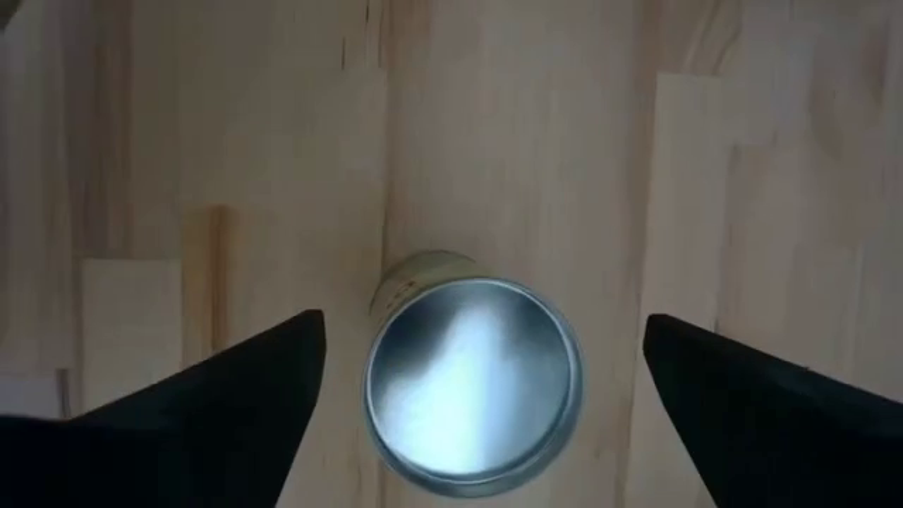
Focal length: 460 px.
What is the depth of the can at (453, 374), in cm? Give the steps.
Actual size ≈ 6.3 cm
Edges: (366, 366), (582, 386)
Apparent size = sqrt((582 - 366)^2 + (386 - 366)^2) = 217 px
Distance from the camera = focal length * actual size / apparent size = 460 * 6.3 / 217 = 13.4 cm
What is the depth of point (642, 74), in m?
0.234
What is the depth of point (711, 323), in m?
0.252
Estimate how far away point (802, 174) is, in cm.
25.3
